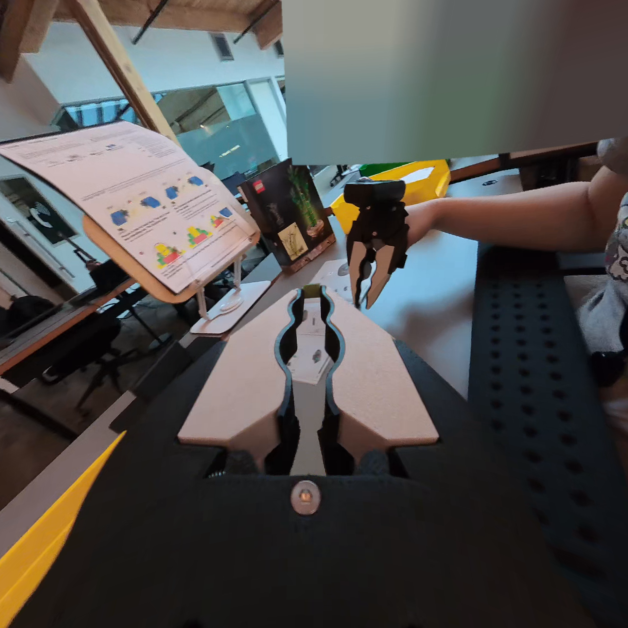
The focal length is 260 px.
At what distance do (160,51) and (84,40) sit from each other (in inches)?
43.96

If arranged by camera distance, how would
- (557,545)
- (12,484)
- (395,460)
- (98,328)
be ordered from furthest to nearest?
(12,484) → (98,328) → (557,545) → (395,460)

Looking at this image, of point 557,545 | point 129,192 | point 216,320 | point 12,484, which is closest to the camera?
point 557,545

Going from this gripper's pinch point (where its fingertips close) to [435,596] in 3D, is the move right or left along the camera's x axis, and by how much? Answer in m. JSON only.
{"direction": "right", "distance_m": 0.019}

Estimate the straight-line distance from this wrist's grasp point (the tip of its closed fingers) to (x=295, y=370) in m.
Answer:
0.303

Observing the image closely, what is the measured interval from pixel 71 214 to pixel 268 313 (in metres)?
5.043

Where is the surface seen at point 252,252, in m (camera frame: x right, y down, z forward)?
(-0.864, -0.864, 3.733)

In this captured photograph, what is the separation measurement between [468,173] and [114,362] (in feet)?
8.524

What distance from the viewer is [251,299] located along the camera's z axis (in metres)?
0.725

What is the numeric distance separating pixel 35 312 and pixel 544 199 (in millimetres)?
2620

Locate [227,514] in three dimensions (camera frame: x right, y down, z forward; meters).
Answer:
(-0.016, 0.036, 0.048)

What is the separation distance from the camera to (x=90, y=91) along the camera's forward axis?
335.0 cm

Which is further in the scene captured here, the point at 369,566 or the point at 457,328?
the point at 457,328

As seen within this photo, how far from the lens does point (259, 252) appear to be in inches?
144.52

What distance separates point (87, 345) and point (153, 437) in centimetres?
242.9

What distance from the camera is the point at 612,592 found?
15.1cm

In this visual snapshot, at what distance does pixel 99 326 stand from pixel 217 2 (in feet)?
20.509

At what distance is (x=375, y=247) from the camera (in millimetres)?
424

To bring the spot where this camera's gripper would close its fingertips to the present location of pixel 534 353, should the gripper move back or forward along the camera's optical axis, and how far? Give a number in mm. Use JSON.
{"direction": "forward", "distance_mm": 125}

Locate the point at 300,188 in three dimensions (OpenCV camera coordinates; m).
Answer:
(-0.036, -0.342, 0.718)

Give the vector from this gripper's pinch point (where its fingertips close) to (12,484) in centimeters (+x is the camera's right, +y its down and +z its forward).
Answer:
(-197.7, 113.2, 157.8)

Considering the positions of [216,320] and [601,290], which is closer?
[601,290]

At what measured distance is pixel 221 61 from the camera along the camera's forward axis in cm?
495.0

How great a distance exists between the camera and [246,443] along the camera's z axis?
6.5cm

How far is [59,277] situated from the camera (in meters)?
3.302

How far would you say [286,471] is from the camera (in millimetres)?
303

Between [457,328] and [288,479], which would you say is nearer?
[288,479]
